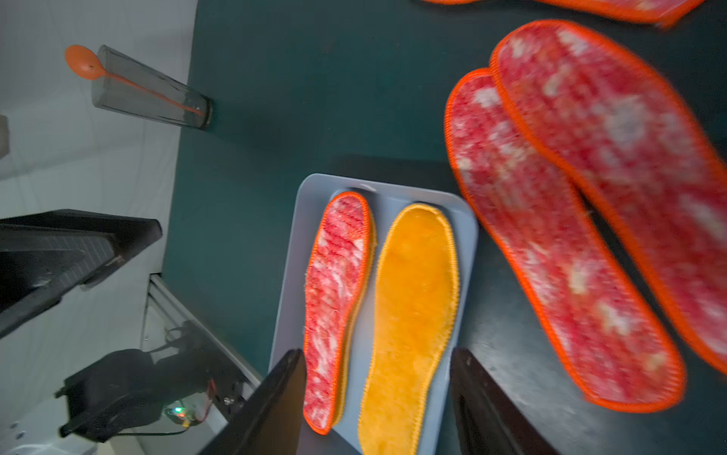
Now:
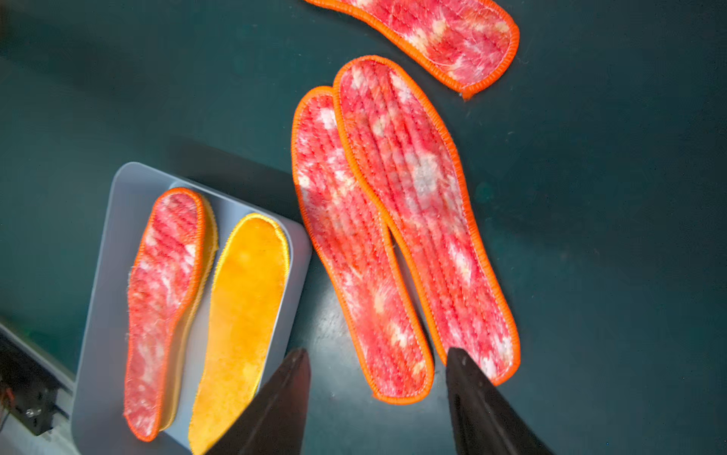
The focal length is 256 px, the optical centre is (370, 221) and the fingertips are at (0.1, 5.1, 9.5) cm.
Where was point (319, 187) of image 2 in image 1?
[483, 166]
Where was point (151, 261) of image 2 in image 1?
[323, 260]
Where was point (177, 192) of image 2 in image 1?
[343, 196]
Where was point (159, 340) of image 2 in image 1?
[332, 332]
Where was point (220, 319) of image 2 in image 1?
[386, 310]
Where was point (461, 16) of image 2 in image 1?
out of view
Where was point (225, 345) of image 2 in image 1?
[393, 336]
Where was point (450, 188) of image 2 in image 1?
[669, 128]
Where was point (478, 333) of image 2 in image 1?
out of view
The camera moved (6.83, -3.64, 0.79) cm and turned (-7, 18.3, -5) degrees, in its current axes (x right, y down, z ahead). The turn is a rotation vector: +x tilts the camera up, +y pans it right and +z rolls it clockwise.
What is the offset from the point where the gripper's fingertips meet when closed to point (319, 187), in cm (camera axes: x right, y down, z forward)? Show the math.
In image 1: (483, 166)
Lens distortion: small
Without the rotation = (483, 166) rotated by (7, -18.3, 5) degrees = (402, 145)
Disparity in x = 402 − 319 = 83 px
Pixels from centre = 402 − 370 = 32 px
Depth = (focal length × move right − pixels from centre × move ahead) ÷ disparity = (256 × 6.83 − 32 × 0.79) ÷ 83 = (1748.48 − 25.28) ÷ 83 = 1723.2 ÷ 83 = 20.8 cm
Right of the camera ≈ -4.1 cm
Down from the camera ≈ -2.6 cm
From the fingertips = (right, down, depth) − fingertips = (-4.1, -2.6, 20.8) − (0.1, 5.1, 9.5) = (-4.2, -7.7, 11.3) cm
If I closed now, would that point be between the fingertips? no
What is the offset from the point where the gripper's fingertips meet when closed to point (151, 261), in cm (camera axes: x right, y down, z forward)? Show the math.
In image 1: (323, 260)
Lens distortion: small
Without the rotation = (323, 260) rotated by (7, -18.3, 5) degrees = (229, 222)
Disparity in x = 229 − 151 = 78 px
Pixels from centre = 229 − 370 = -141 px
Depth = (focal length × move right − pixels from centre × move ahead) ÷ disparity = (256 × 6.83 − (-141) × 0.79) ÷ 78 = (1748.48 − (-111.39)) ÷ 78 = 1859.87 ÷ 78 = 23.8 cm
Right of the camera ≈ -20.6 cm
Down from the camera ≈ 3.5 cm
From the fingertips = (right, down, depth) − fingertips = (-20.6, 3.5, 23.8) − (0.1, 5.1, 9.5) = (-20.7, -1.6, 14.3) cm
If I closed now, would that point be between the fingertips? no
